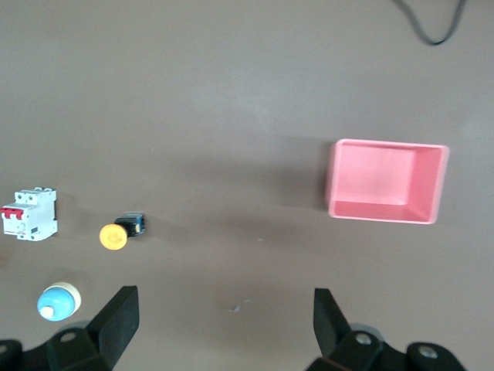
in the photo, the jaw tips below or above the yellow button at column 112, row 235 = below
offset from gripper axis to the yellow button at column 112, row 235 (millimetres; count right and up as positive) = (-184, -41)
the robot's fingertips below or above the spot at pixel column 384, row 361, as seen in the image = above
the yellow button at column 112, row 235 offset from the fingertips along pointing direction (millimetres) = 264
